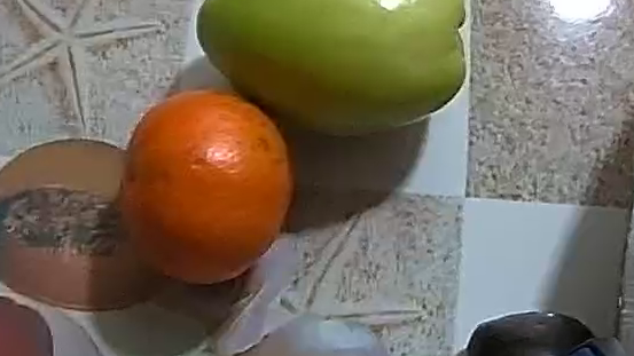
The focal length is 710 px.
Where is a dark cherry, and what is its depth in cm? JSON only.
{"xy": [515, 355], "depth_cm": 11.8}
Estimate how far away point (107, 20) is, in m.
0.174
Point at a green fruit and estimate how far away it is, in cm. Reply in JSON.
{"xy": [343, 40], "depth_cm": 12.6}
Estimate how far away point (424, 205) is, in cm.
14.9
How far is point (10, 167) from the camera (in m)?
0.168
